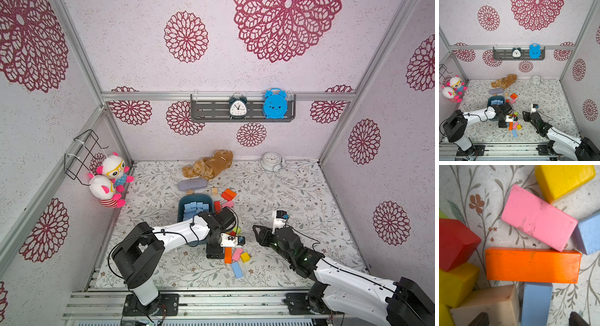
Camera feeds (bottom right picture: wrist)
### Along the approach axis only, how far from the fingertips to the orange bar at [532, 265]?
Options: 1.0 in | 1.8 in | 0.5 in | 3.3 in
1.0 in

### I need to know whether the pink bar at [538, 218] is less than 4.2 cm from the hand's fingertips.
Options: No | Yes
No

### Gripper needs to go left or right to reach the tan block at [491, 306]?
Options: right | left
left

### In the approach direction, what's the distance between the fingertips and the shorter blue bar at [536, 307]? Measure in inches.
0.6 in

